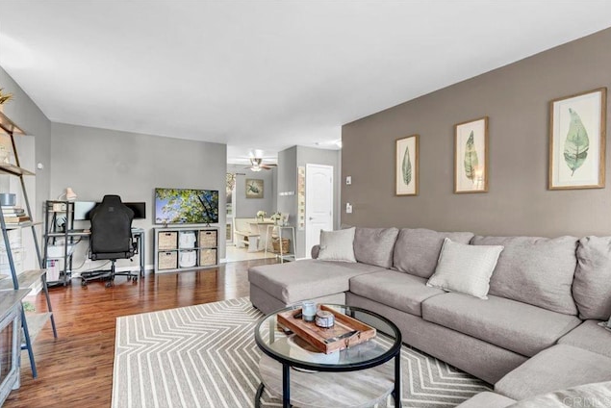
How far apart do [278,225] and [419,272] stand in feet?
12.7

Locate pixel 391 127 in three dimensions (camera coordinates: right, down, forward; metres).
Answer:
(1.09, -0.98, 3.90)

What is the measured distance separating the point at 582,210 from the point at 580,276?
631 millimetres

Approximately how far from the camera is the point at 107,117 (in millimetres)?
4407

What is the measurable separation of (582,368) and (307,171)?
5347 millimetres

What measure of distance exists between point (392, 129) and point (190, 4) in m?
2.70

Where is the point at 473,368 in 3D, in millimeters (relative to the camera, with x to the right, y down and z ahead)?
(1070, 1042, 1947)

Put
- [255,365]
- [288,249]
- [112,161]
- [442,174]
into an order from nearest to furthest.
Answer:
[255,365]
[442,174]
[112,161]
[288,249]

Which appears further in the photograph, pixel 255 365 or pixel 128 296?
pixel 128 296

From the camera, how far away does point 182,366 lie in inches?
85.5

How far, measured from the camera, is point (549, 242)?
216 cm

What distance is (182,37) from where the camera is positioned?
229 cm

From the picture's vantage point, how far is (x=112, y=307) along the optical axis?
345 cm

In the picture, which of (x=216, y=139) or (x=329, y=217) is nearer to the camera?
(x=216, y=139)

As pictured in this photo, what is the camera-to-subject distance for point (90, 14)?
79.6 inches

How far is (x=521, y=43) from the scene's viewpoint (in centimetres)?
238

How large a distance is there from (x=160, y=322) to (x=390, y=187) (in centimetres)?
300

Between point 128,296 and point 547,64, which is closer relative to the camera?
point 547,64

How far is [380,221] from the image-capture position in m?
4.05

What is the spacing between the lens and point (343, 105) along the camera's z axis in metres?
3.81

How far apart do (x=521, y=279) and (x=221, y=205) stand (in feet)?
16.8

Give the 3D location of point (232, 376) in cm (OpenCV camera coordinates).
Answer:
(-49, 115, 204)

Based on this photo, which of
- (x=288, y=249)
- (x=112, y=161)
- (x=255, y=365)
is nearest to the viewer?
(x=255, y=365)
